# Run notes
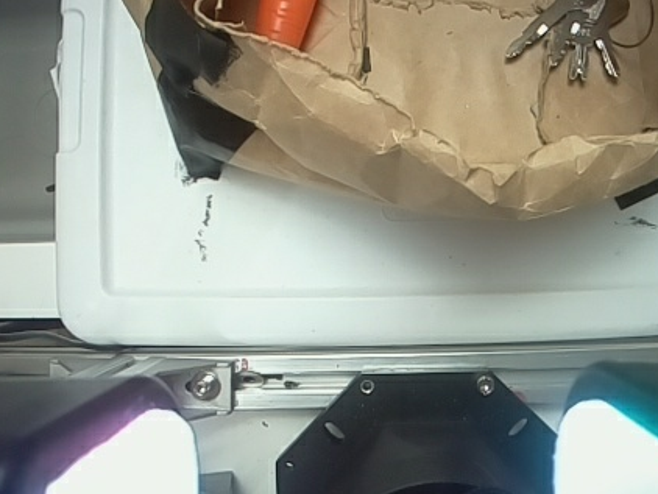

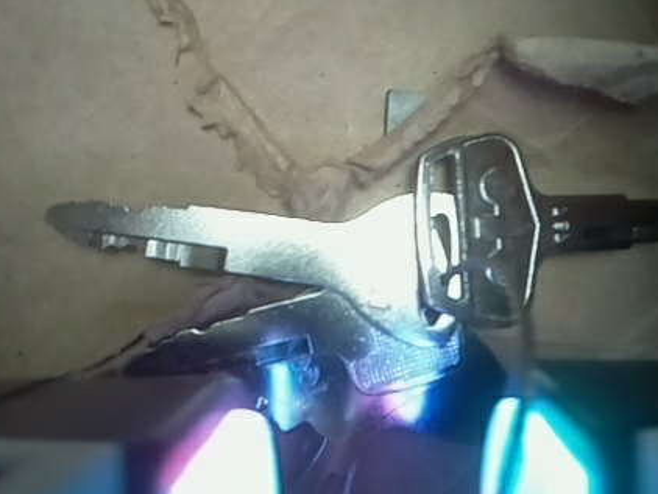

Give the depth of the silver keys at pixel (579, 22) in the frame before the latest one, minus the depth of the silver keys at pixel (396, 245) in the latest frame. 19.1 centimetres
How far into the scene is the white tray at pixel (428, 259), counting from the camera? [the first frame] approximately 27.9 centimetres
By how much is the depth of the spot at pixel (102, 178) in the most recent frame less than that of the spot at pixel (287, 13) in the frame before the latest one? 18.7 centimetres
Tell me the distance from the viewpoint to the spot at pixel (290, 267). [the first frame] approximately 28.4 centimetres
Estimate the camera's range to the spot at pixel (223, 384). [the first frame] approximately 28.4 centimetres
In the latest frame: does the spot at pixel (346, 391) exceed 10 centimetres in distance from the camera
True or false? false
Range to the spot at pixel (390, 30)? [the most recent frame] approximately 8.0 centimetres
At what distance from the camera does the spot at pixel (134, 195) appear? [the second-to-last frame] approximately 29.1 centimetres
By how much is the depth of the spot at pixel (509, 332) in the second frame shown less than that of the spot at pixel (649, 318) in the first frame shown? 18.7 centimetres
